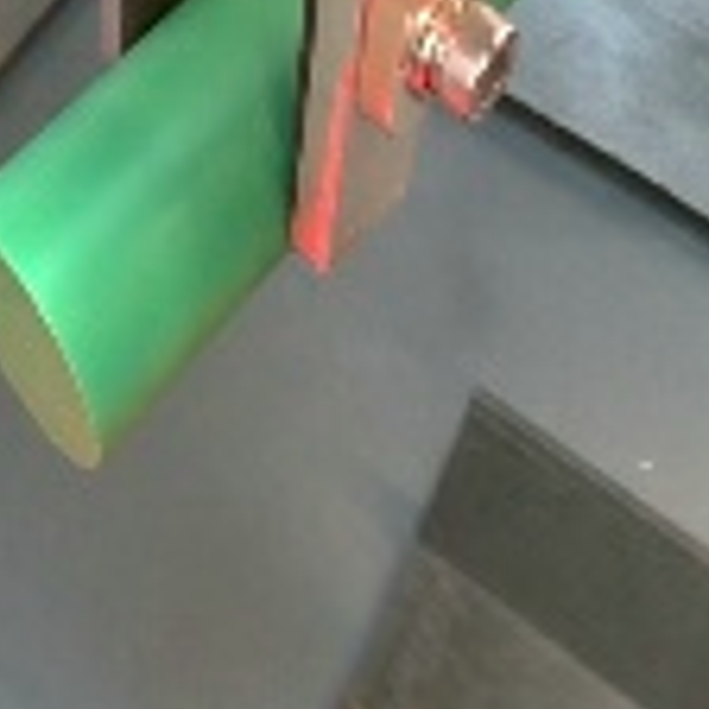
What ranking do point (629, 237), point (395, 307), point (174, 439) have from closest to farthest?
point (174, 439), point (395, 307), point (629, 237)

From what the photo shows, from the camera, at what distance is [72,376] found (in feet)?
0.423

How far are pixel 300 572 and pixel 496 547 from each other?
0.196 ft

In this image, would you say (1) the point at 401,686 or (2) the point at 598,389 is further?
(2) the point at 598,389

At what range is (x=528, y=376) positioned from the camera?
0.361 m

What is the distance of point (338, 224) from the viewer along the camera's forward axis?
13.9cm

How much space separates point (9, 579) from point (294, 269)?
0.431 ft

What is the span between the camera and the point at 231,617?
0.304m

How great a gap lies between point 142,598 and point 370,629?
0.070 meters

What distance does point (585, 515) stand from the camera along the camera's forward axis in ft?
1.002

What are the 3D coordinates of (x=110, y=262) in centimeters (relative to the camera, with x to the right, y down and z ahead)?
(-3.3, -0.9, 13.2)

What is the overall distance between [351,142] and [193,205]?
0.025 metres

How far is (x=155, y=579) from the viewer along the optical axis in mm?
304

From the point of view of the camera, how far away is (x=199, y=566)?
1.012 feet

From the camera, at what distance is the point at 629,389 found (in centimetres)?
36.6

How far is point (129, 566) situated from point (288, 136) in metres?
0.181

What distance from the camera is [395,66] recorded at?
0.123 metres

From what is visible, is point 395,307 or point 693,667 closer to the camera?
point 693,667

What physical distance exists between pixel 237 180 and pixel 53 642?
18.3 cm

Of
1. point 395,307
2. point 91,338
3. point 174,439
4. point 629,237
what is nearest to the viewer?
point 91,338

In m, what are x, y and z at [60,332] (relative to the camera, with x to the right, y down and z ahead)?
(-0.039, -0.002, 0.126)

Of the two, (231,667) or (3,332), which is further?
(231,667)

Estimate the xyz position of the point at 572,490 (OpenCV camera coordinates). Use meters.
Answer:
(0.062, 0.030, 0.305)
